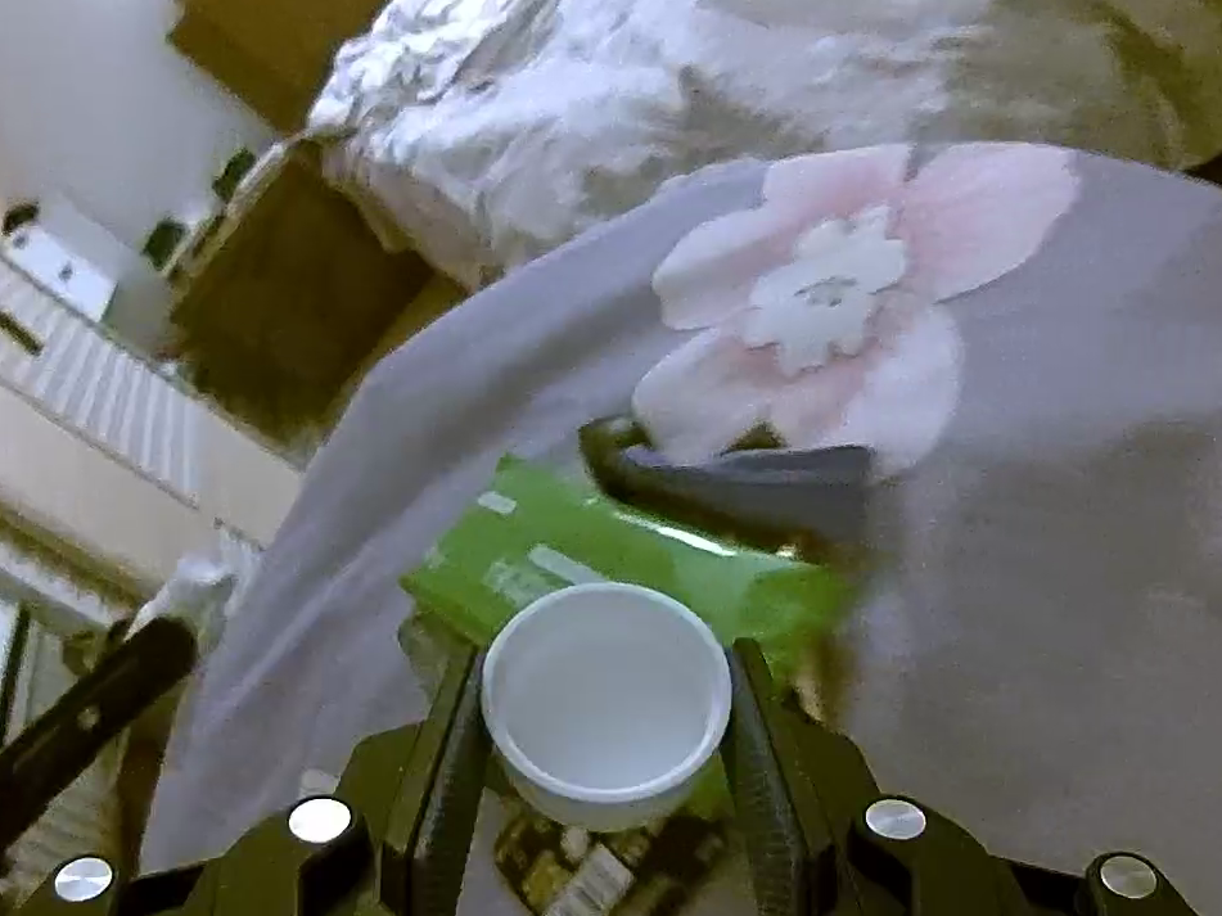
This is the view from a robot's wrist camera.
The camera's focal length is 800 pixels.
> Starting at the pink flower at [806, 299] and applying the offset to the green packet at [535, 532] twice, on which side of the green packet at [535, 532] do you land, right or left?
Left.
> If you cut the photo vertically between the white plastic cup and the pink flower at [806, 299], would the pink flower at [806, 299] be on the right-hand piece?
Yes.
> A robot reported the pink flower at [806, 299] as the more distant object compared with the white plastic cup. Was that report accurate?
Yes.
